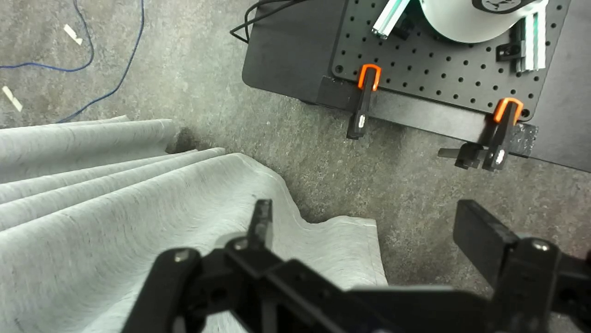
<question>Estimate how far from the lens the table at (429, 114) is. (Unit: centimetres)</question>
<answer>51</answer>
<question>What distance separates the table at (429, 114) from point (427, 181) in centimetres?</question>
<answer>97</answer>
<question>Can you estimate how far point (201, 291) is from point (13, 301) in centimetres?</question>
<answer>39</answer>
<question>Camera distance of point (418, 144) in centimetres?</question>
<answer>140</answer>
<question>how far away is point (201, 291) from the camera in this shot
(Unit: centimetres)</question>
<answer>11</answer>
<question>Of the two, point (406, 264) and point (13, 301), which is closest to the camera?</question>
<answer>point (13, 301)</answer>
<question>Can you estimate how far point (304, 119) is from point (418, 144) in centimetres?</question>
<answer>48</answer>
